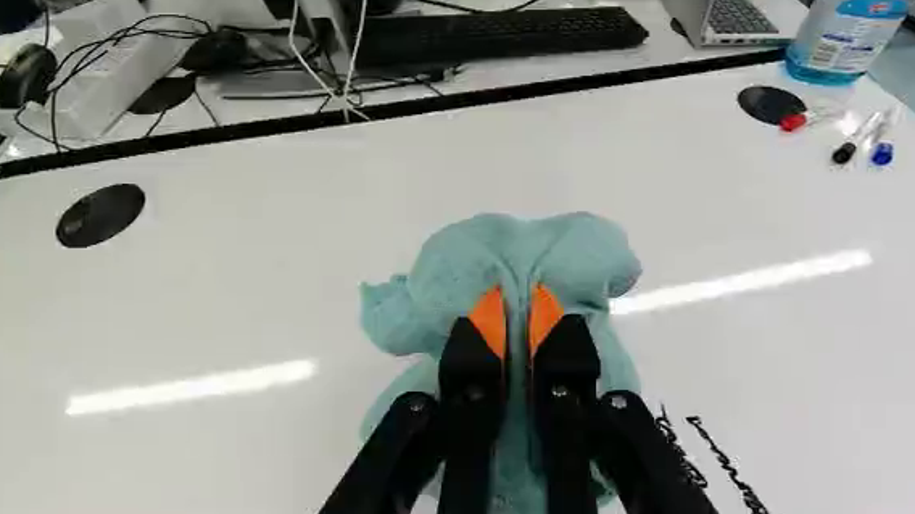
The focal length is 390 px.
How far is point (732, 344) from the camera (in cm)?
32.8
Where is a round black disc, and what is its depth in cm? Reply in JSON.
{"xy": [772, 105], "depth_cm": 52.1}
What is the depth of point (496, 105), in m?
0.526
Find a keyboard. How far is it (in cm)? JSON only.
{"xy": [500, 34], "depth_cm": 57.4}
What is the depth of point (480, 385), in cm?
12.7
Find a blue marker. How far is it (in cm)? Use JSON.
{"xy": [881, 153], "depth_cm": 45.1}
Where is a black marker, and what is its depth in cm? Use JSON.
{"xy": [846, 152], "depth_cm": 45.3}
